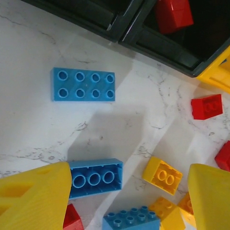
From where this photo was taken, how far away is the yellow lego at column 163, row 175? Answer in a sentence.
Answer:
The yellow lego at column 163, row 175 sits about 0.241 m away.
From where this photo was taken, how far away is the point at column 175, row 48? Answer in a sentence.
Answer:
The point at column 175, row 48 sits about 0.210 m away.
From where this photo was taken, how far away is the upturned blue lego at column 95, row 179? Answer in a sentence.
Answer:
The upturned blue lego at column 95, row 179 sits about 0.199 m away.
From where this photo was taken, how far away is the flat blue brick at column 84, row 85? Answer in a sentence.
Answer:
The flat blue brick at column 84, row 85 sits about 0.190 m away.
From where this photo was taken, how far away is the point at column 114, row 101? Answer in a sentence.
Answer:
The point at column 114, row 101 sits about 0.205 m away.
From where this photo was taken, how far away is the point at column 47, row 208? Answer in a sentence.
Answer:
The point at column 47, row 208 sits about 0.073 m away.
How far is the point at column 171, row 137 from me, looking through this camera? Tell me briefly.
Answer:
Looks like 0.269 m.
